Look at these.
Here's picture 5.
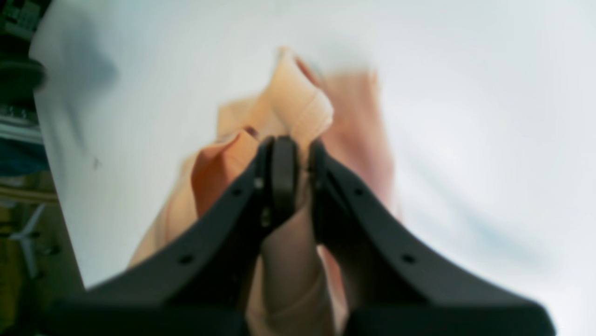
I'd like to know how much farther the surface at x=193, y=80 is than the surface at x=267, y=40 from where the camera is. Around 0.034 m.
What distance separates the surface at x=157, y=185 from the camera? Around 0.265 m.
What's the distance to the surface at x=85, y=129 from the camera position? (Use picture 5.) Around 0.338 m.
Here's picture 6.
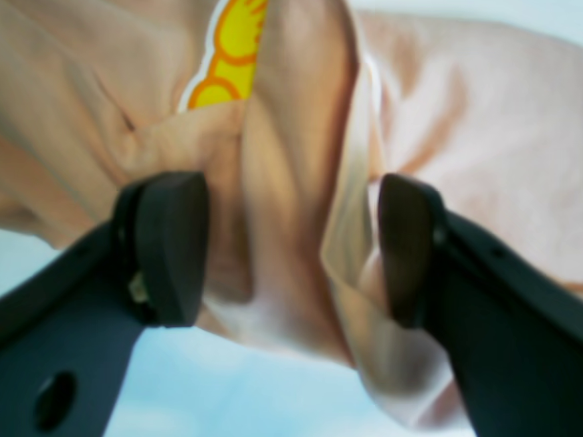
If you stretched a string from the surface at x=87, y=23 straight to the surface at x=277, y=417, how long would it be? Around 0.200 m.
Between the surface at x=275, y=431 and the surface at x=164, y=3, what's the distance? Around 0.208 m.
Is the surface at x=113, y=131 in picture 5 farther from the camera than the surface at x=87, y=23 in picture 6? Yes.
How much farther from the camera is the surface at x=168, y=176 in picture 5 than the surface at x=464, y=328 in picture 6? 0.182 m.
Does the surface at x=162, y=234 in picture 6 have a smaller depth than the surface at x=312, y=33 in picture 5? Yes.
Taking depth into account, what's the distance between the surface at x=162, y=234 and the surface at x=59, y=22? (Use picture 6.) Around 0.139 m.
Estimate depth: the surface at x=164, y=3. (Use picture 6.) Around 0.167 m.
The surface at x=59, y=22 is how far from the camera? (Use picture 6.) Around 0.158 m.
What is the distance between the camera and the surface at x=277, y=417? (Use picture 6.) Around 0.177 m.
